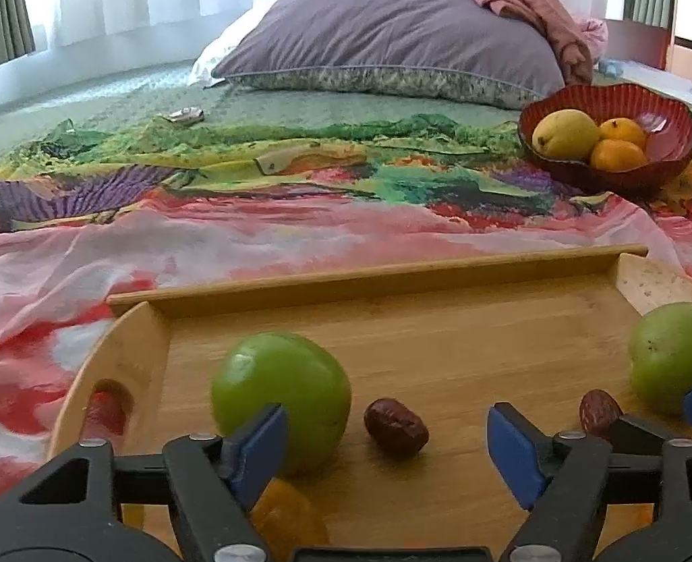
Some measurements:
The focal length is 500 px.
Question: distance camera pixel column 435, row 395
[cm] Just the number.
Answer: 24.1

Question: distance camera pixel column 215, row 336
[cm] Just the number.
Answer: 28.4

Question: distance camera pixel column 177, row 94
[cm] Just the number.
Answer: 96.6

Question: distance camera pixel column 616, row 333
[cm] Just the number.
Answer: 27.1

Question: distance camera pixel column 518, row 168
[cm] Just the number.
Answer: 49.4

Question: distance camera pixel column 386, row 544
[cm] Just the number.
Answer: 17.5

Question: From where this photo was taken, how far away is pixel column 267, row 513? [cm] Just the number.
Answer: 14.3

Question: What's the as-the-crow-flies distance from pixel column 616, row 333 to pixel column 267, row 513? [cm] Just the number.
Answer: 23.1

